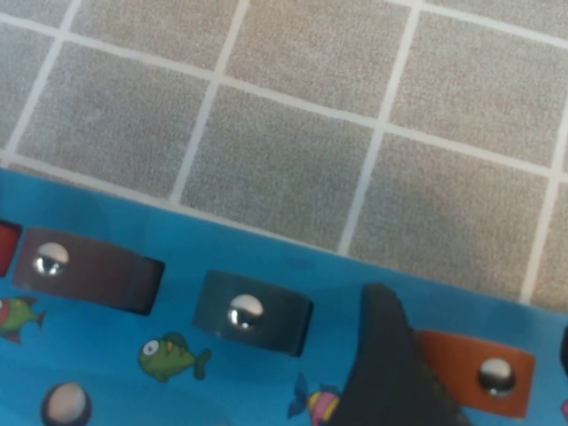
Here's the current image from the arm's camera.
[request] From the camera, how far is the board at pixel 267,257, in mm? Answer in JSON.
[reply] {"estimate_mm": 141}
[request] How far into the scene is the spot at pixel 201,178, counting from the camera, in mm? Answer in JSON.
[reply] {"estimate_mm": 152}
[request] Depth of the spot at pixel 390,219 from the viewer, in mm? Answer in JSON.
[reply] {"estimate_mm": 148}
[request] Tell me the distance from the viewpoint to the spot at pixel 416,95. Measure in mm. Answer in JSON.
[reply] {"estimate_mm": 155}
